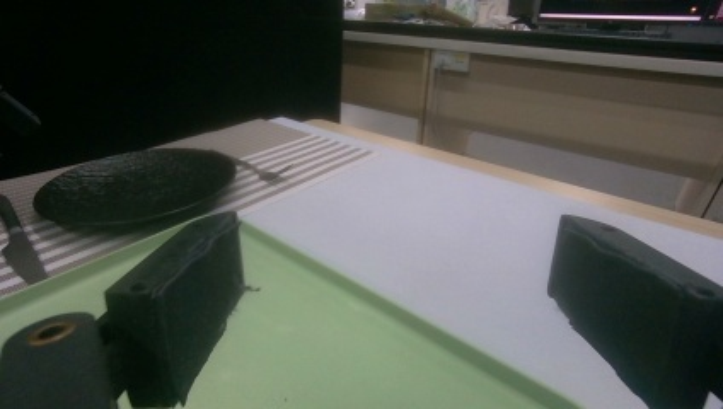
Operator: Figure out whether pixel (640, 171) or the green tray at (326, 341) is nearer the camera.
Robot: the green tray at (326, 341)
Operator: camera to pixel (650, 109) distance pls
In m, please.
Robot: 1.245 metres
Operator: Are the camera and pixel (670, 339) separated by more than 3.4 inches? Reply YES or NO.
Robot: NO
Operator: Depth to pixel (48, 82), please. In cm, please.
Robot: 52.7 centimetres
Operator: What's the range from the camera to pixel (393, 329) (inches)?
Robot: 10.4 inches
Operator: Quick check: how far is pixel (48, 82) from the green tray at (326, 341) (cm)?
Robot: 57.1 centimetres
